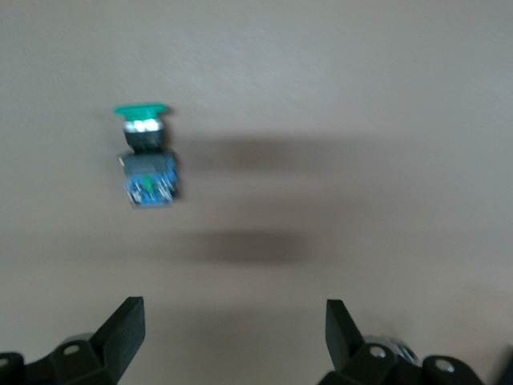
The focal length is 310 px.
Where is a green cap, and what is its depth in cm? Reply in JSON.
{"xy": [147, 111], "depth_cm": 23.8}
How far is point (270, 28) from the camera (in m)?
0.243
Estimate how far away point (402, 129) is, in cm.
26.4
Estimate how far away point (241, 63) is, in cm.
24.9
